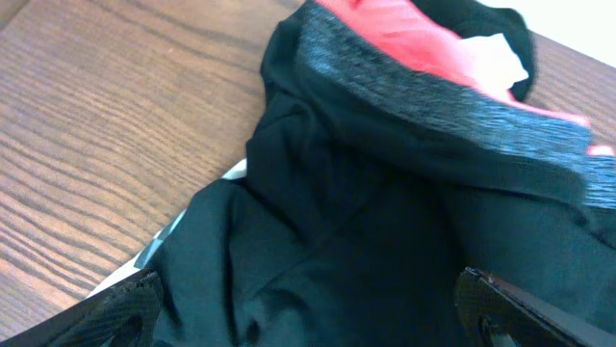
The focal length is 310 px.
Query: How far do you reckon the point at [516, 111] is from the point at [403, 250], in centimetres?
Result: Approximately 10.6 centimeters.
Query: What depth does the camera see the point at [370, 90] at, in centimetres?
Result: 19.5 centimeters, roughly.
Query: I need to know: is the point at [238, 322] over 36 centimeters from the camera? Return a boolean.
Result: False
